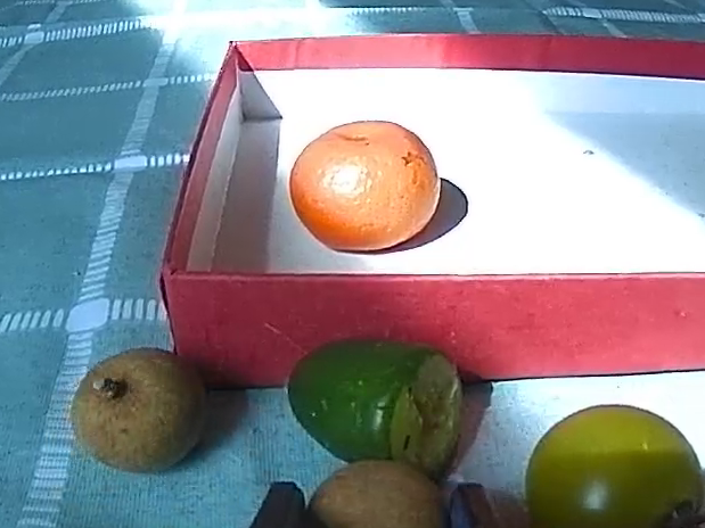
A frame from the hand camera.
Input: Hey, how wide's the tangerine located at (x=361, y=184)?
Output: approximately 44 millimeters
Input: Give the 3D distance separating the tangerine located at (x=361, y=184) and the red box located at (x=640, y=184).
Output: approximately 121 millimeters
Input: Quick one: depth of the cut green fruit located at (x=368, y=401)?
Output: approximately 165 millimeters
